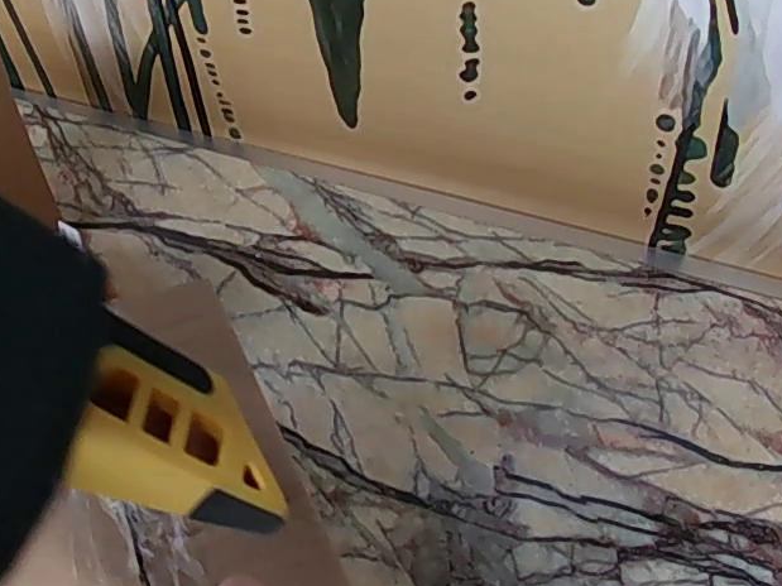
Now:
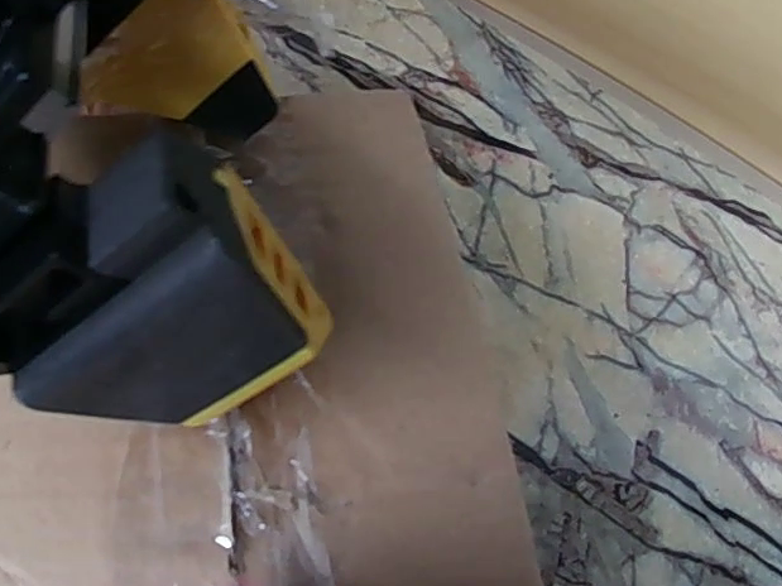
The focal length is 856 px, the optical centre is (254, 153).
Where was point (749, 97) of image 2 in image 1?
[542, 173]
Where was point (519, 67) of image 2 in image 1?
[349, 208]
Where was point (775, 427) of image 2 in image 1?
[613, 424]
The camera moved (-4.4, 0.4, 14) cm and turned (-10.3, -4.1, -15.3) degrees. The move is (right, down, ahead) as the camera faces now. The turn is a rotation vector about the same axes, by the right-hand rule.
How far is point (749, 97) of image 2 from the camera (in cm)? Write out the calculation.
In image 1: (542, 173)
Lens distortion: too large to triangulate
Depth by eye ≈ 45.5 cm
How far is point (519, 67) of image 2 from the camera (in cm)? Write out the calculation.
In image 1: (349, 208)
Lens distortion: too large to triangulate
Depth by eye ≈ 51.5 cm
